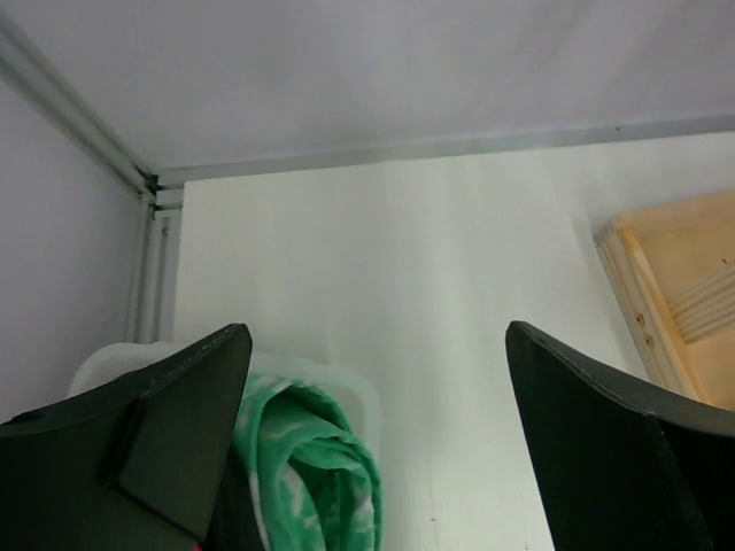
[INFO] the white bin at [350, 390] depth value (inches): 14.5
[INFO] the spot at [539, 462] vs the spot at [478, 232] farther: spot at [478, 232]
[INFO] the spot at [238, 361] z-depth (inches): 5.4
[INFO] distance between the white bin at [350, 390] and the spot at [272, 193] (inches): 11.4
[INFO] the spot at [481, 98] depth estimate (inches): 19.7
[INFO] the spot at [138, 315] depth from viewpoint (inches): 20.8
